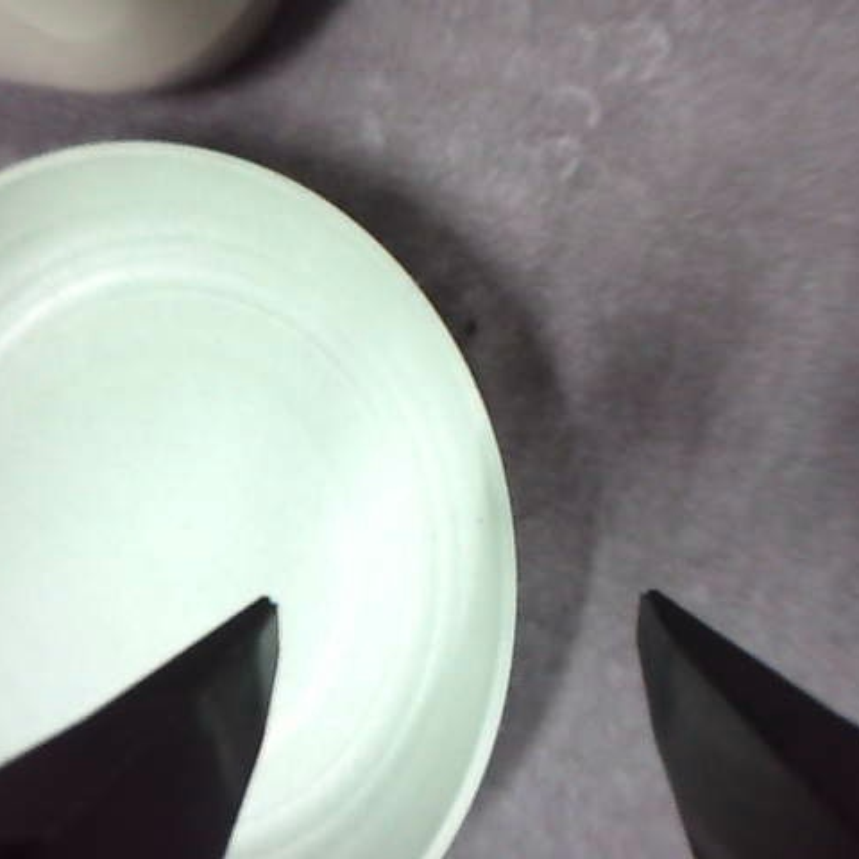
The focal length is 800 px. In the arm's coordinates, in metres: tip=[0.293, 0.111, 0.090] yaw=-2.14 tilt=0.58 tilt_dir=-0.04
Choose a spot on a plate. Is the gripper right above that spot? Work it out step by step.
Plate: at (167, 398)
Going straight down, the gripper lands at: (520, 598)
Error right in the image ≈ -0.097 m
Error up in the image ≈ 0.046 m
Image right, in the arm's axes = (cos(yaw), sin(yaw)) = (cos(-2.14), sin(-2.14)) = (-0.539, -0.842)
Image up, in the arm's axes = (-sin(yaw), cos(yaw)) = (0.842, -0.539)
Move = error right × image right + error up × image up = -0.097 × (-0.539, -0.842) + 0.046 × (0.842, -0.539) = (0.091, 0.057) m
Goal = tip + move = (0.293, 0.111) + (0.091, 0.057) = (0.384, 0.168) m
Distance to move = √(0.091² + 0.057²) = 0.107 m
Lined up (within 0.02 m)? 0.107 ≥ 0.02, so no
